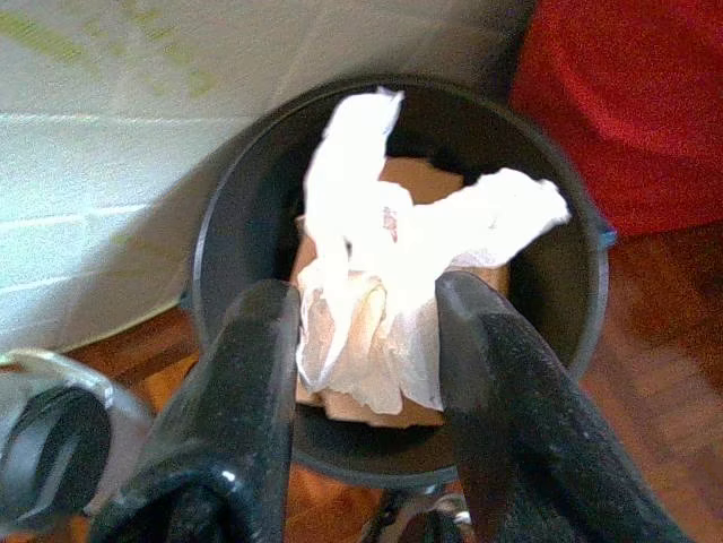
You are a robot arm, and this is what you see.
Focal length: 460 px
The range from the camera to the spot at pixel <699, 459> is 23.1 in.
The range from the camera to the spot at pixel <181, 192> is 16.4 in.
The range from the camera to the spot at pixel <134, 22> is 9.4 in.
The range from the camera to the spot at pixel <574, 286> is 12.8 in.
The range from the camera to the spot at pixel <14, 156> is 11.0 in.
